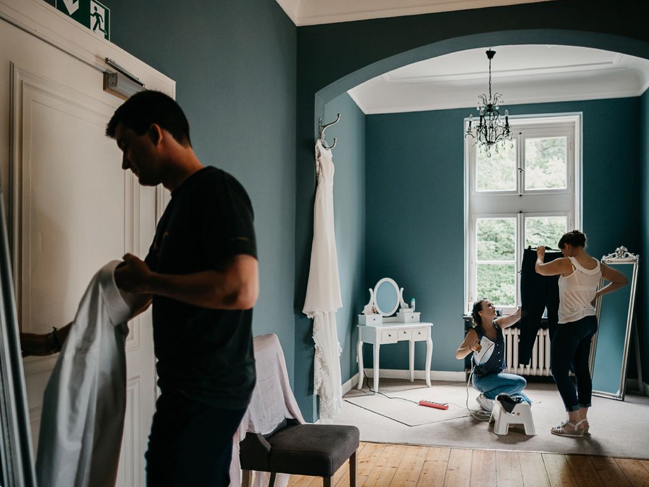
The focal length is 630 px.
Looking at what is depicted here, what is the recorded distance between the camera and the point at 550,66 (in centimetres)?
632

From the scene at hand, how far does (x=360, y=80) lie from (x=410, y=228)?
2775mm

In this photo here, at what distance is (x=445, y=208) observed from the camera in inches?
275

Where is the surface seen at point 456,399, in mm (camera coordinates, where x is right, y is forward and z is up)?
(1243, 5930, -1468)

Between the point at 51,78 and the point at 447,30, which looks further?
the point at 447,30

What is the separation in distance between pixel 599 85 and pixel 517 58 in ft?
3.68

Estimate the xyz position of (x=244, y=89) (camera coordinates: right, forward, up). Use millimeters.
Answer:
(-452, 3527, 865)

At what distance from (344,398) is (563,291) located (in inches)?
90.4

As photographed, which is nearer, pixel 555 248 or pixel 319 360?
pixel 319 360

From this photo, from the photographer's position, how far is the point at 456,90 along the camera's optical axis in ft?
22.6

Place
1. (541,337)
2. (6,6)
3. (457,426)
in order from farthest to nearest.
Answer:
(541,337)
(457,426)
(6,6)

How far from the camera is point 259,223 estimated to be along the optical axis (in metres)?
3.70

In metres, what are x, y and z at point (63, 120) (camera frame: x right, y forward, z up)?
(-0.82, 1.96, 0.39)

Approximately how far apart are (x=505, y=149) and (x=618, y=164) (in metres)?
1.15

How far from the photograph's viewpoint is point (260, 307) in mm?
3647

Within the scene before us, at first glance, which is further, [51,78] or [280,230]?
[280,230]

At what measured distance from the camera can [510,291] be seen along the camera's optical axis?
6.97 m

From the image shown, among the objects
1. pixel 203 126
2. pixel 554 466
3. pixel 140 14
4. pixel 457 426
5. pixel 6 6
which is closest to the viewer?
pixel 6 6

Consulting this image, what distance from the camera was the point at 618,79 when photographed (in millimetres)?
6522

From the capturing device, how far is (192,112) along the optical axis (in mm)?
2886

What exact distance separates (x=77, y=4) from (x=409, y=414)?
4.30m

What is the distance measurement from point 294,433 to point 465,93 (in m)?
5.01

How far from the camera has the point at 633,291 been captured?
20.1 ft
